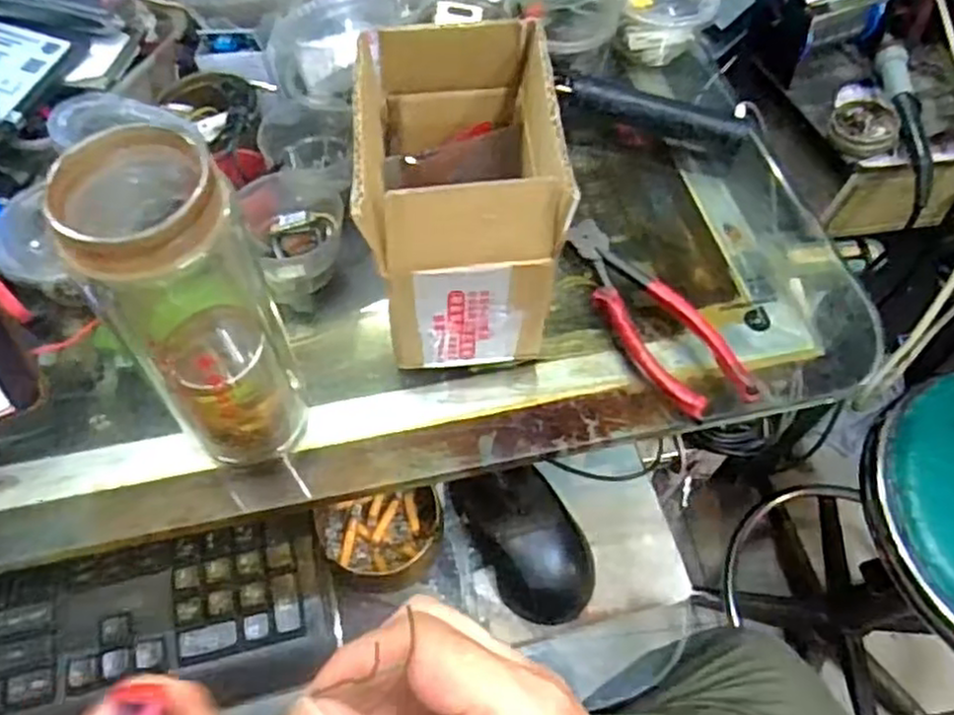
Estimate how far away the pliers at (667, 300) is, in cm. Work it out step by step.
Opposite edges: (574, 223), (753, 401)
Physical size across the view ≈ 14.2 cm
Size in the image = sqrt((753 - 574)^2 + (401 - 223)^2) = 252 px
Focal length ≈ 720 px
Distance = focal length * physical size / size in the image = 720 * 14.2 / 252 = 40.6 cm
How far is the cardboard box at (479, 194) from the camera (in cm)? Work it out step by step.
Opposite edges: (470, 23), (468, 366)
Physical size across the view ≈ 18.2 cm
Size in the image = sqrt((470 - 468)^2 + (366 - 23)^2) = 343 px
Distance = focal length * physical size / size in the image = 720 * 18.2 / 343 = 38.2 cm
